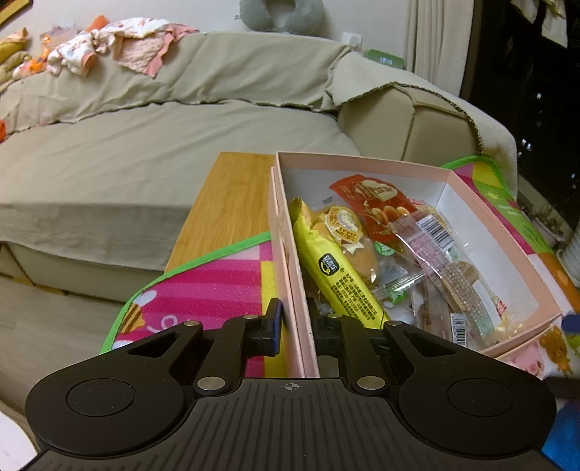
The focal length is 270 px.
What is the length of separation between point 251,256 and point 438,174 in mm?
214

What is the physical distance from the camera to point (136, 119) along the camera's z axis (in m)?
0.704

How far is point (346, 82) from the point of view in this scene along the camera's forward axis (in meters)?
0.628

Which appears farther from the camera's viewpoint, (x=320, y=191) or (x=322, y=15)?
(x=322, y=15)

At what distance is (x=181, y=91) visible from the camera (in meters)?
0.857

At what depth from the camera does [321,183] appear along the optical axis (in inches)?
9.85

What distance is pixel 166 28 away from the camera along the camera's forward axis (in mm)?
696

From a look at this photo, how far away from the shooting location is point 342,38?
0.951m

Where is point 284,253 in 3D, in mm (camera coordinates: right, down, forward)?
(-4, 10, 167)

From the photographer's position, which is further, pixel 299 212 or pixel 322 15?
pixel 322 15

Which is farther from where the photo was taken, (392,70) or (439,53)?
(439,53)

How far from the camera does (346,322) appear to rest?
99 millimetres

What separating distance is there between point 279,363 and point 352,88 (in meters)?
0.634

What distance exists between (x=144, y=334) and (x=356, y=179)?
0.716 feet

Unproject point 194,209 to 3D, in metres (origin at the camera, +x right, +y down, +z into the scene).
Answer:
(-0.101, -0.030, 0.275)

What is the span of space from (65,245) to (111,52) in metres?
0.786

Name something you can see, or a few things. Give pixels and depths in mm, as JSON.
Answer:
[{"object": "pink box", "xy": [471, 203], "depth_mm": 231}]

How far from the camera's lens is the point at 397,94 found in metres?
0.401
